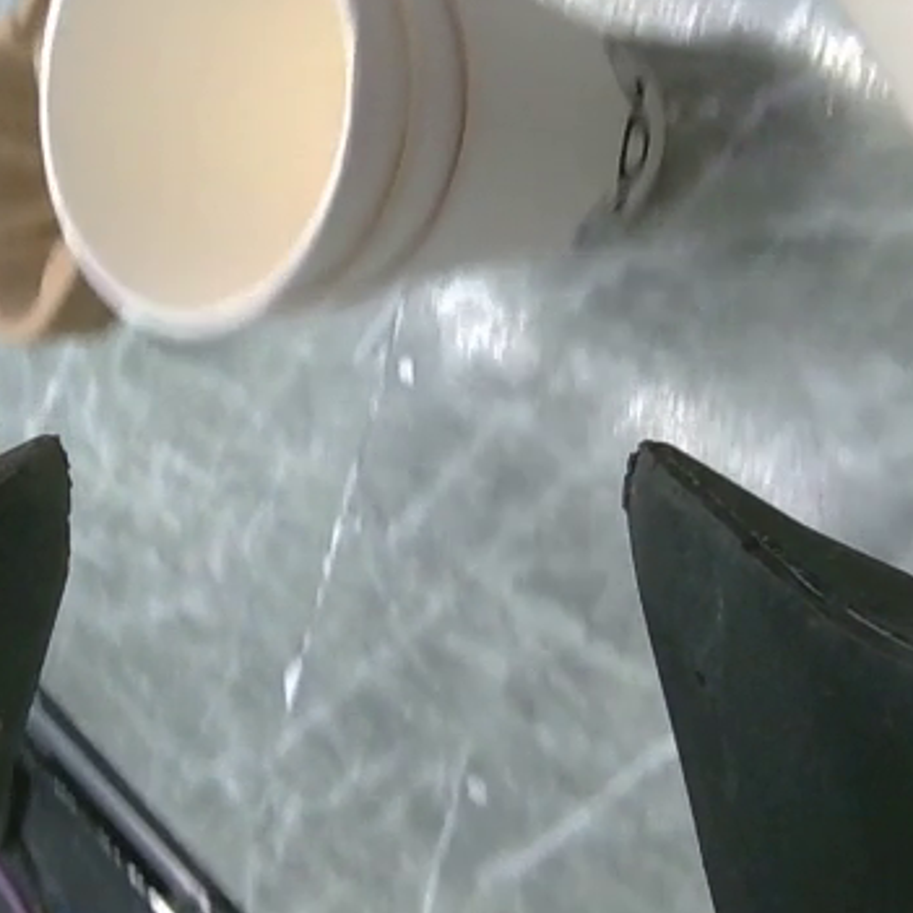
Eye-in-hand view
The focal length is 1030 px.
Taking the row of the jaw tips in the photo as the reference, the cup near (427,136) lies above it.
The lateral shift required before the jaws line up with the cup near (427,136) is 0.5 inches right.
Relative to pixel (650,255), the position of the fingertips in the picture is lower.
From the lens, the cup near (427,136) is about 7.0 inches away.
